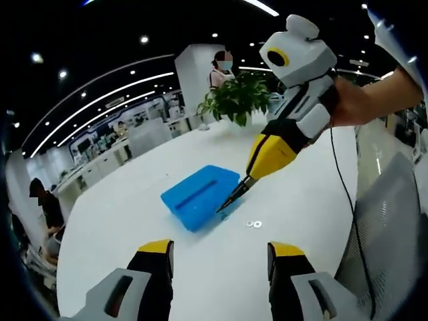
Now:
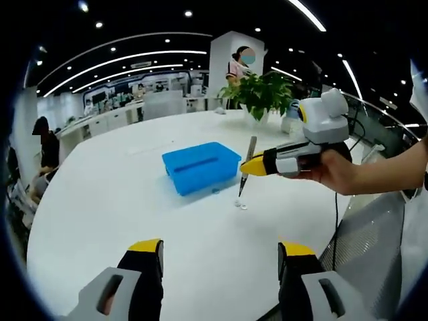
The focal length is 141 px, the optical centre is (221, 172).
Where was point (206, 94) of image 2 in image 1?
[186, 113]
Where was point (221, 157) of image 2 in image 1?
[219, 178]
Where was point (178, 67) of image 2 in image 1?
[150, 94]
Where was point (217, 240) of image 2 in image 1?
[240, 266]
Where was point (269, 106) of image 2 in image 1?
[250, 108]
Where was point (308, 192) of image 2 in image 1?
[315, 185]
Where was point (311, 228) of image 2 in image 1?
[329, 222]
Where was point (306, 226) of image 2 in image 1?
[323, 222]
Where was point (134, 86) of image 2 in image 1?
[115, 125]
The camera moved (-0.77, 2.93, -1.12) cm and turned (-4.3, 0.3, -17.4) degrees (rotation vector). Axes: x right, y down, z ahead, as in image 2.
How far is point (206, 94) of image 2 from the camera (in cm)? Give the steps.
Match in image 1: (186, 113)
Lens distortion: too large to triangulate
Depth by eye ≈ 288.7 cm
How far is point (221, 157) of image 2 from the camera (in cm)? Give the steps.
Match in image 1: (219, 178)
Lens distortion: small
Corrected for the turn = (219, 178) rotated by (4.3, -0.3, 17.4) degrees = (218, 167)
Disparity in y = 167 − 157 = 10 px
Pixels from centre = 167 − 172 = -5 px
Depth = (focal length × move down − pixels from centre × move ahead) / disparity = (141 × 2.93 − (-5) × (-1.12)) / 10 = (413.13 − 5.6) / 10 = 407.53 / 10 = 40.8 cm
